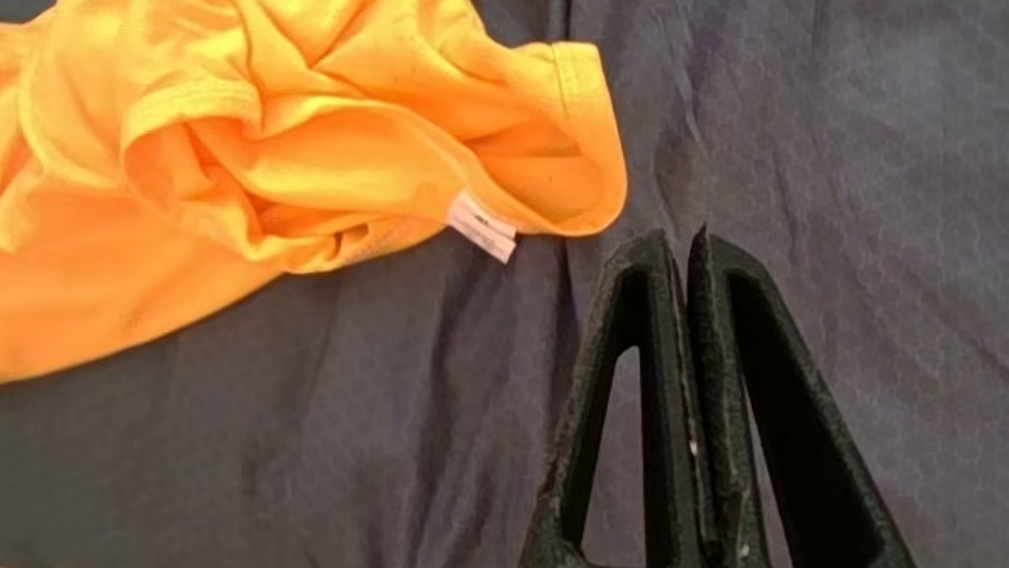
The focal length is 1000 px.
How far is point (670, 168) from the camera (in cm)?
35.0
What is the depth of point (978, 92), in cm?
34.4
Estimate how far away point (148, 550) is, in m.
0.382
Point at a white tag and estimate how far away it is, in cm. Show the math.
Position in the image: (468, 219)
Endpoints: (452, 204), (512, 251)
Apparent span = sqrt((512 - 452)**2 + (251 - 204)**2) = 76 px
Physical span ~ 2.6 cm
Distance from the camera = focal length * physical span / apparent span = 1000 * 2.6 / 76 = 34.2 cm
